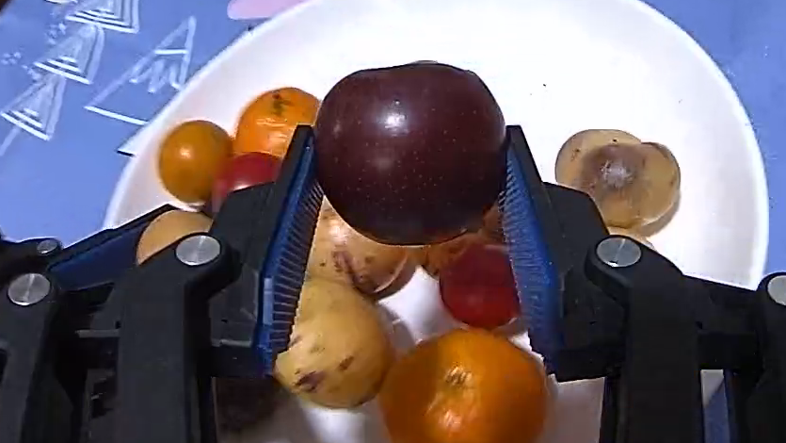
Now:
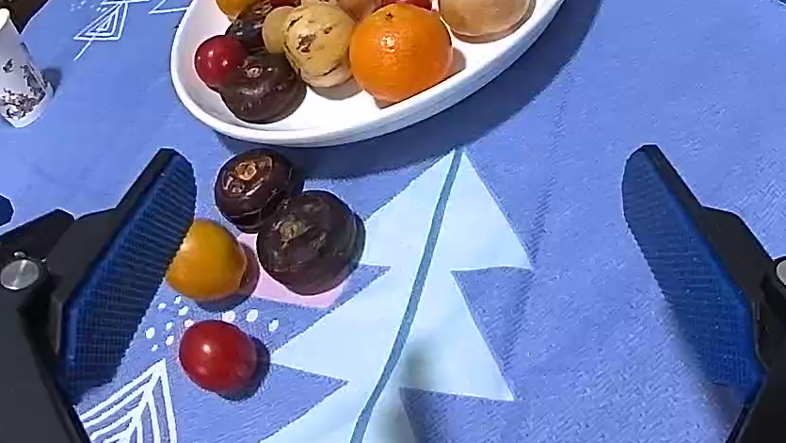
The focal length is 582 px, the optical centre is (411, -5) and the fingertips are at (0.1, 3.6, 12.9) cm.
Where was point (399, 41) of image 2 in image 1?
[469, 419]
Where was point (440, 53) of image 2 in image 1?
[530, 423]
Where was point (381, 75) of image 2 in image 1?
out of view
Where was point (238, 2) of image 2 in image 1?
[192, 181]
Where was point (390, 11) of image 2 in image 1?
[456, 364]
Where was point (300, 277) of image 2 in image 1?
out of view
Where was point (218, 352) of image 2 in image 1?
out of view
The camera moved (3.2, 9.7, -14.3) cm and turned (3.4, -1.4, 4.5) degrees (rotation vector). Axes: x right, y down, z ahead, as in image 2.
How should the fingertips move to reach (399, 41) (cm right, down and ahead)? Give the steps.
In image 1: (469, 419)
Lens distortion: too large to triangulate
Depth by eye ≈ 25.4 cm
Right of the camera = (x − centre x) × depth ÷ focal length = (399 − 411) × 25.4 ÷ 582 = -0.5 cm
Down from the camera = (y − centre y) × depth ÷ focal length = (41 − (-5)) × 25.4 ÷ 582 = 2.0 cm
Offset = (right, down, depth) − fingertips = (-0.5, 2.0, 25.4) − (0.1, 3.6, 12.9) = (-0.6, -1.6, 12.5) cm
If I closed now, would that point be between the fingertips? no
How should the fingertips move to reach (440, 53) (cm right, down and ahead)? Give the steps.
In image 1: (530, 423)
Lens distortion: too large to triangulate
Depth by eye ≈ 25.7 cm
Right of the camera = (x − centre x) × depth ÷ focal length = (440 − 411) × 25.7 ÷ 582 = 1.3 cm
Down from the camera = (y − centre y) × depth ÷ focal length = (53 − (-5)) × 25.7 ÷ 582 = 2.6 cm
Offset = (right, down, depth) − fingertips = (1.3, 2.6, 25.7) − (0.1, 3.6, 12.9) = (1.2, -1.0, 12.8) cm
If I closed now, would that point be between the fingertips? no
